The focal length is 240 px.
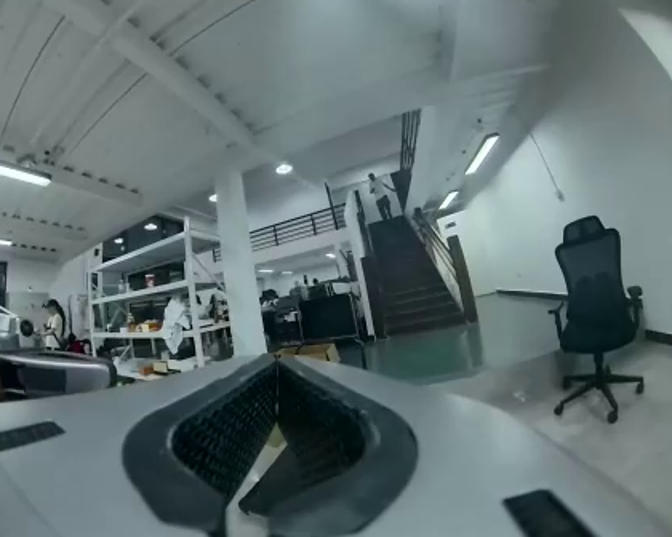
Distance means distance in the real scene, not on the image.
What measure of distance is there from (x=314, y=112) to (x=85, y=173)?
271.9 centimetres

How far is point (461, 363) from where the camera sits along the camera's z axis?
218.4 centimetres

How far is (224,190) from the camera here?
7.320 ft

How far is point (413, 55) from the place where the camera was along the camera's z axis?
1.631 m

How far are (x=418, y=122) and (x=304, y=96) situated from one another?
235.0 centimetres

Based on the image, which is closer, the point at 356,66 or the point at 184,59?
the point at 184,59

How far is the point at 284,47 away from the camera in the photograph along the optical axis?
1290 mm

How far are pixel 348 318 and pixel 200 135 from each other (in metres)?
2.983

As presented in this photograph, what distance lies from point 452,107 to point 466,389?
264.7 centimetres

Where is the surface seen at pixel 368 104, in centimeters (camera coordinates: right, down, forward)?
(37.2, -151.6, 200.5)

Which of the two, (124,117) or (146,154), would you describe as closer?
(124,117)

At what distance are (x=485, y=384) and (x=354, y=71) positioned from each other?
2754mm

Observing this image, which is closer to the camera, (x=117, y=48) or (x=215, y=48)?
(x=117, y=48)

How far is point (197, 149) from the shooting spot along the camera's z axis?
212.4 centimetres

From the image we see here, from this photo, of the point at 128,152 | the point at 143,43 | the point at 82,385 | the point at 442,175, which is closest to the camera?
the point at 82,385

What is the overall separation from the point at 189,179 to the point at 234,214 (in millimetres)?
876

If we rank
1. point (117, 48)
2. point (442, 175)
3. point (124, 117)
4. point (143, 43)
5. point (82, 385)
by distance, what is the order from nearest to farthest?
point (82, 385)
point (117, 48)
point (143, 43)
point (124, 117)
point (442, 175)

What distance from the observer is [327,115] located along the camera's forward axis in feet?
6.806

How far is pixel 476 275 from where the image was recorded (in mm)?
5372

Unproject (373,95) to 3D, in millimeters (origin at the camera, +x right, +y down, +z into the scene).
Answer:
(425, -1605, 1975)

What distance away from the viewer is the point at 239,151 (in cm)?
224.1

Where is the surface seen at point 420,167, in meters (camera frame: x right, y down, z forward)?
(1.543, -1.744, 4.081)

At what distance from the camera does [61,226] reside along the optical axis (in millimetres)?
2473
